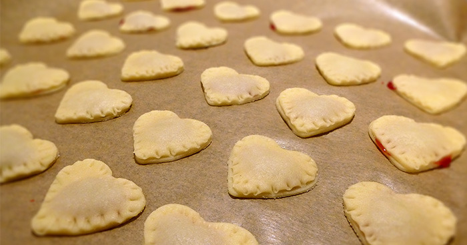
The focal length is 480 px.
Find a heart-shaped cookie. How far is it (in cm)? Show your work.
Location: (87, 200)
Edge pixels: (33, 217), (140, 188)
Size in pixels = sqrt((140 - 33)^2 + (217 - 188)^2) = 111 px
Physical size: about 5.2 cm
Depth = focal length * physical size / size in pixels = 480 * 5.2 / 111 = 22.5 cm
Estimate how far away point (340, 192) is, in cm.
23.8
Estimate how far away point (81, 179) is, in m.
0.23
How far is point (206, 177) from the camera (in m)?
0.24
